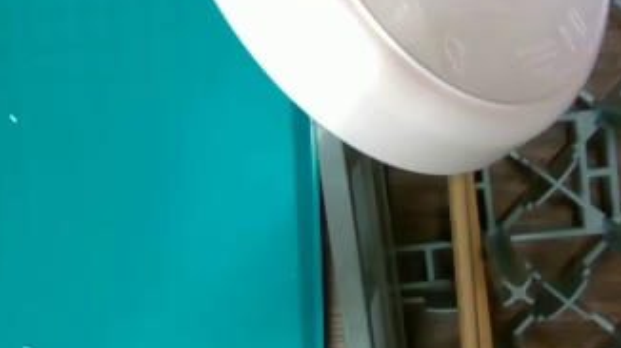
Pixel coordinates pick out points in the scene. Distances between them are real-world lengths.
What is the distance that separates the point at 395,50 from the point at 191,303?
0.780 feet

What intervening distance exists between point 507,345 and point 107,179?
0.23 m

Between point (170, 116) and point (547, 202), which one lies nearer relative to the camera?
point (547, 202)

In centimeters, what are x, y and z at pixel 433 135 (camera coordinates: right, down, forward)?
(3.1, -1.0, 16.6)

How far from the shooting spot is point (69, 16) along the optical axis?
331 mm

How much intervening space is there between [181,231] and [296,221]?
6.5cm

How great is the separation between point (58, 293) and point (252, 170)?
0.15 m

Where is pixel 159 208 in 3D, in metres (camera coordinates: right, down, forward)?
(-0.085, 0.019, 0.339)

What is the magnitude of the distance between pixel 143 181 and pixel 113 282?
6.5 cm

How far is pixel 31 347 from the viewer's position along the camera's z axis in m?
0.37

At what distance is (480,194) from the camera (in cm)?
30.0

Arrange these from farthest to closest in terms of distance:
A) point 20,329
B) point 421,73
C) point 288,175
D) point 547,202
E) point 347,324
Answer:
point 20,329, point 288,175, point 547,202, point 347,324, point 421,73

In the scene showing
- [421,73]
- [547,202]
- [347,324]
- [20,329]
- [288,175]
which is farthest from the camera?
[20,329]

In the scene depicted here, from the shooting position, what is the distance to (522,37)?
186mm

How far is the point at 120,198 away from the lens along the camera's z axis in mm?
342

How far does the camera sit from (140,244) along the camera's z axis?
1.129 feet

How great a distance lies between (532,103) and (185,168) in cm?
19.8

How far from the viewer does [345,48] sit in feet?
0.47

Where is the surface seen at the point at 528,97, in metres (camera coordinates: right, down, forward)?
(0.061, -0.021, 0.185)

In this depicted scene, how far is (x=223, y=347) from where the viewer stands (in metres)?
0.34

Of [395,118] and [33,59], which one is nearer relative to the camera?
[395,118]

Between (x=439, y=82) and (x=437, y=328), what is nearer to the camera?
(x=439, y=82)

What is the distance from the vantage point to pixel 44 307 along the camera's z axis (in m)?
0.36
